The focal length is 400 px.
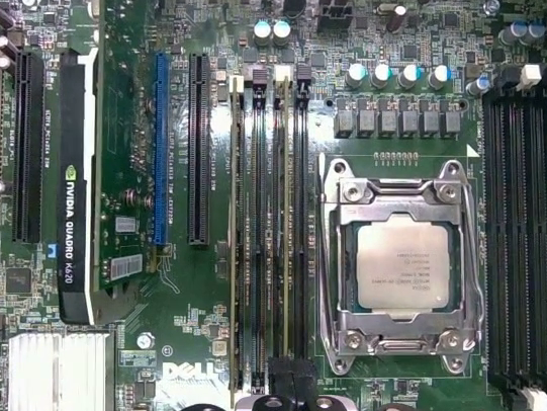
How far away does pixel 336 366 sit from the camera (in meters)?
0.19

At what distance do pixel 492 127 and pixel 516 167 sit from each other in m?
0.02

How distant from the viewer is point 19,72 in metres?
0.19

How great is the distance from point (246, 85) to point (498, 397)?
194mm

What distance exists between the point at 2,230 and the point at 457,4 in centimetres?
25.1

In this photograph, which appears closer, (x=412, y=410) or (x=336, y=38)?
(x=412, y=410)

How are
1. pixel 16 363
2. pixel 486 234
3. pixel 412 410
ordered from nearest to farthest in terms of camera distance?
pixel 412 410
pixel 16 363
pixel 486 234

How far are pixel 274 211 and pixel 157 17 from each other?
0.368 ft

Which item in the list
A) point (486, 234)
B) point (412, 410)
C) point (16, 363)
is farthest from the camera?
point (486, 234)

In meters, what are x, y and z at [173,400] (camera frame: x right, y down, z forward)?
(-0.048, 0.093, 0.185)

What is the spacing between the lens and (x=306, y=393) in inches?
4.75

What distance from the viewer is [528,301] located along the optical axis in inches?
7.61

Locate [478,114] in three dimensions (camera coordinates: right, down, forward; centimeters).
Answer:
(10.2, -4.5, 20.2)

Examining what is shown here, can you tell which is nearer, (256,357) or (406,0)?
(256,357)

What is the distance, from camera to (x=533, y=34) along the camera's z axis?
197 mm

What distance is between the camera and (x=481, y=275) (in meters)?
0.20

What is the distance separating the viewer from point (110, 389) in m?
0.18

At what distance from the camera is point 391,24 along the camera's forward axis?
0.655 feet

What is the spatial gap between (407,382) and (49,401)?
16.6cm

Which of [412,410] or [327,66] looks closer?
[412,410]

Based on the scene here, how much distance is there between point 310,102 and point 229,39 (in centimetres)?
5.1

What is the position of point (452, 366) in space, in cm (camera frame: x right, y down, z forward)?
(8.6, 7.8, 19.0)

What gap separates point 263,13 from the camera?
20.2cm
